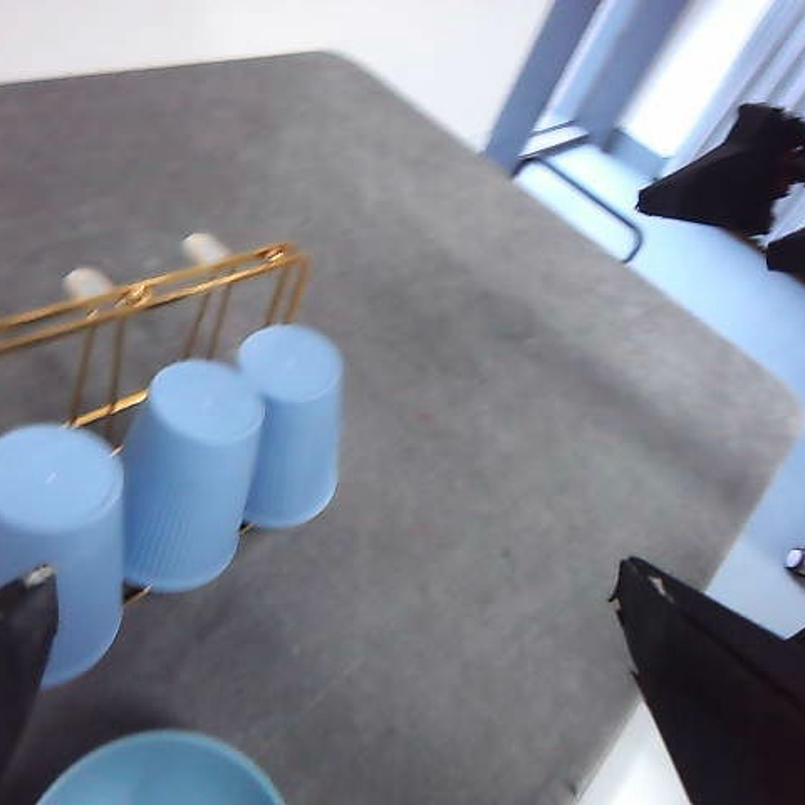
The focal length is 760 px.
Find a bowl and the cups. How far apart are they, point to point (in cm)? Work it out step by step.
Bowl: at (160, 772), depth ≈ 36.1 cm
Cups: at (192, 470), depth ≈ 36.2 cm
Difference across the image ≈ 14.3 cm
Depth difference = 36.2 - 36.1 = 0.1 cm
Total distance = √(difference across the image² + depth difference²) = √(14.3² + 0.1²) = 14.3 cm
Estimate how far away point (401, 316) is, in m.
0.740
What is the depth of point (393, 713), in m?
0.462
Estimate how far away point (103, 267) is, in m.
0.641
